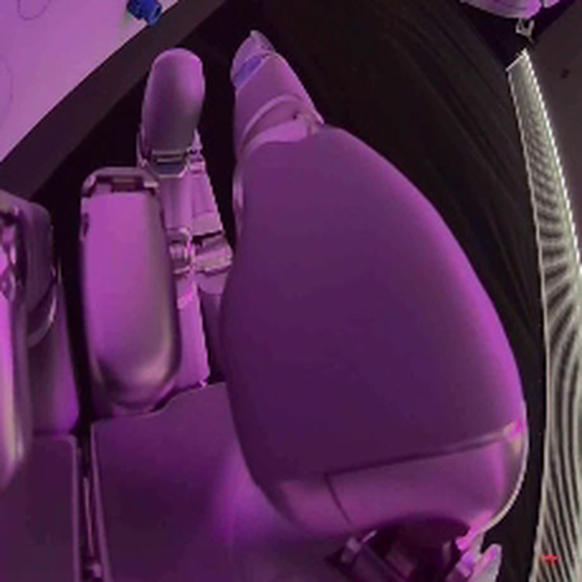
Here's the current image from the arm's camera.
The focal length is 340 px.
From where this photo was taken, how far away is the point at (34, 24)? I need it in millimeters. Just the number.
117
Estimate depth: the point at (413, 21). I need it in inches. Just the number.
54.7
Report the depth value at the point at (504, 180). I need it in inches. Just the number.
59.3
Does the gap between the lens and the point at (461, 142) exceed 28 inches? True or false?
true
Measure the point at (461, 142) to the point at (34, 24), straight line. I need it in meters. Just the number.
1.540
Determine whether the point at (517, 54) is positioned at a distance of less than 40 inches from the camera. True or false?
false
